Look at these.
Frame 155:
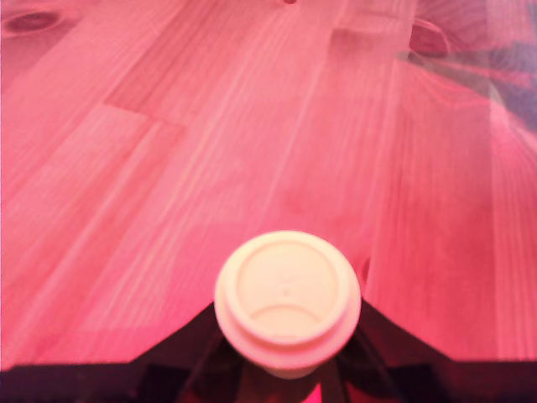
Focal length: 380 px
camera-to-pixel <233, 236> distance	0.148 metres.
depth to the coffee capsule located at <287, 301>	0.087 metres.
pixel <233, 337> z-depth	0.083 metres.
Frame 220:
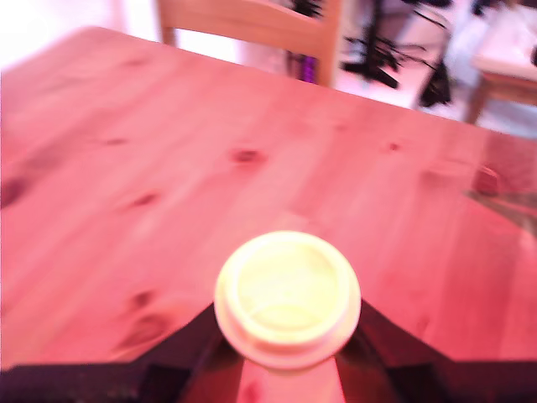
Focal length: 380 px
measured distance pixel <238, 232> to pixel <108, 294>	0.117 metres.
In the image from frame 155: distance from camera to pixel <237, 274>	0.090 metres.
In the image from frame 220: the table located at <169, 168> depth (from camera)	0.406 metres.
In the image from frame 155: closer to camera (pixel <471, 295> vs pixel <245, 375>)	Pixel <245, 375>.
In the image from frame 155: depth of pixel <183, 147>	0.172 metres.
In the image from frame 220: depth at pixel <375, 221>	0.346 metres.
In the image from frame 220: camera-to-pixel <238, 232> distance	0.344 metres.
